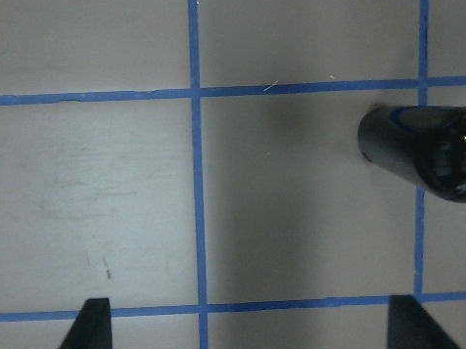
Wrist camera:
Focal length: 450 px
Prompt: left or right to line up w/ the bottle near [459, 152]?
Response: right

Prompt: What forward advance puts the fingertips level with the bottle near [459, 152] (millimeters)? Roughly is fine. Number only.
Response: 160

